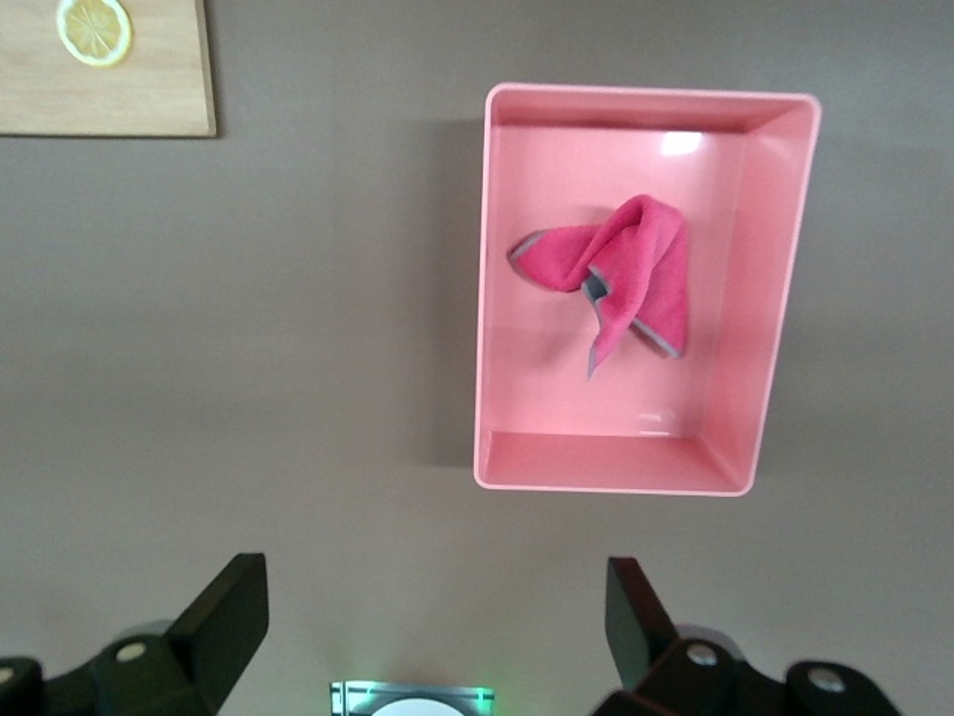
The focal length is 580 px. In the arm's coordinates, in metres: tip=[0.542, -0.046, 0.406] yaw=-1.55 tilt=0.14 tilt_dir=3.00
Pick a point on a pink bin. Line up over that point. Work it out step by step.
Pink bin: pixel (626, 464)
Spot straight below the gripper: (474, 315)
Error right in the image ≈ 0.140 m
Error up in the image ≈ -0.130 m
Image right, in the arm's axes = (cos(yaw), sin(yaw)) = (cos(-1.55), sin(-1.55)) = (0.021, -1.000)
Image up, in the arm's axes = (-sin(yaw), cos(yaw)) = (1.000, 0.021)
Move = error right * image right + error up * image up = 0.140 * (0.021, -1.000) + (-0.130) * (1.000, 0.021) = (-0.127, -0.143) m
Goal = tip + move = (0.542, -0.046) + (-0.127, -0.143) = (0.415, -0.189) m
Distance to move = sqrt((-0.127)^2 + (-0.143)^2) = 0.191 m
Lined up before the move (within 0.02 m)? 0.191 >= 0.02, so no
